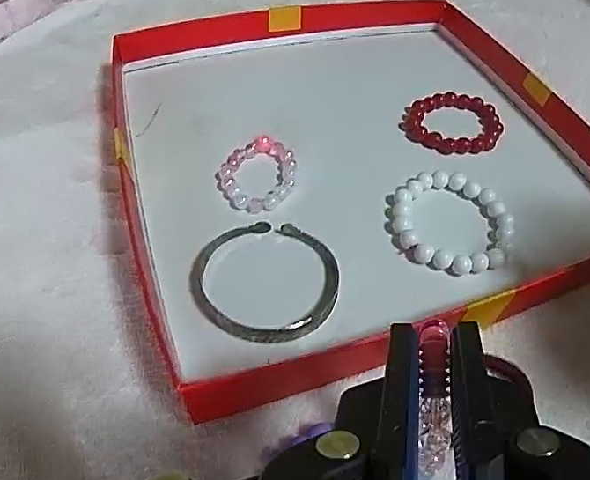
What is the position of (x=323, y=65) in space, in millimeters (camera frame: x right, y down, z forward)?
(17, -122, 367)

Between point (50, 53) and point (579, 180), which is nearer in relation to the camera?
point (579, 180)

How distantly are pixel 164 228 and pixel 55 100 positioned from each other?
15.8 cm

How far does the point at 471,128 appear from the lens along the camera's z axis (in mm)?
327

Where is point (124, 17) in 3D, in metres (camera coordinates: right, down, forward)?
(-0.162, -0.192, 0.442)

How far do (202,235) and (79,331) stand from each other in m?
0.076

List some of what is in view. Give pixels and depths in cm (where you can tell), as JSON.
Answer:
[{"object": "white bead bracelet", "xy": [450, 223]}, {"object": "pink crystal bead bracelet", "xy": [432, 428]}, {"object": "red bead bracelet", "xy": [453, 121]}, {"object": "shallow red tray", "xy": [580, 124], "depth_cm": 30.1}, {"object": "silver bangle", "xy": [263, 274]}, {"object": "small pink bead bracelet", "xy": [256, 174]}]

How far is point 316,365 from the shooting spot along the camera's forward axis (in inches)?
7.73

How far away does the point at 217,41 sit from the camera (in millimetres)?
370

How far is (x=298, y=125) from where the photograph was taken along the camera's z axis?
0.320 metres

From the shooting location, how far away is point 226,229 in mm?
264

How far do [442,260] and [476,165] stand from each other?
0.284 feet

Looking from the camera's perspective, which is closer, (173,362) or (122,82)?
(173,362)

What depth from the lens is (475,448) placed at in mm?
77

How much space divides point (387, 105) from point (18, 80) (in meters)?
0.284

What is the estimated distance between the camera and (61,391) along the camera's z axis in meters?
0.212

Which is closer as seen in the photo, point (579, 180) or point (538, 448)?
point (538, 448)

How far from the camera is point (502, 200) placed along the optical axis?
283 mm
